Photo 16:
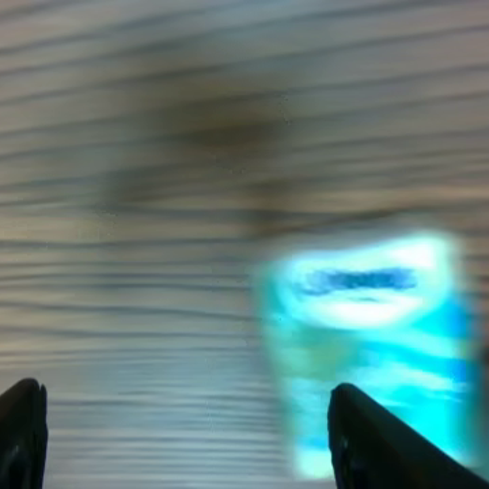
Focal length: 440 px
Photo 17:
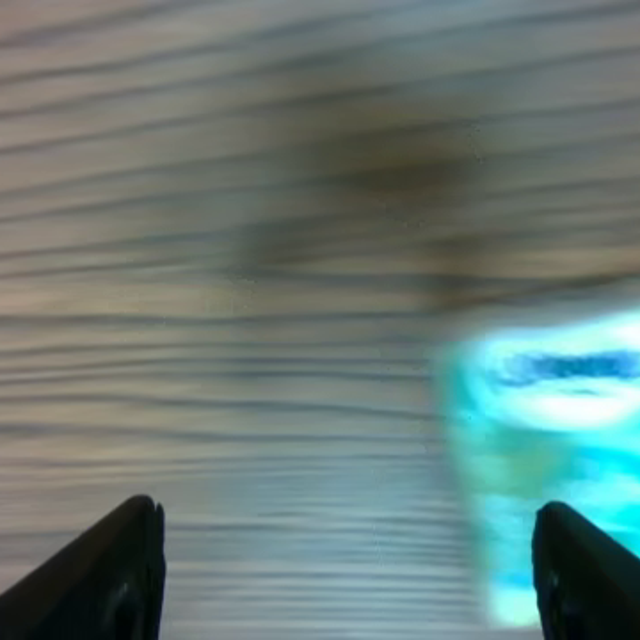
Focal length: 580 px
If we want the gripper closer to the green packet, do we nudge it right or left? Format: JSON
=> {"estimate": "right"}
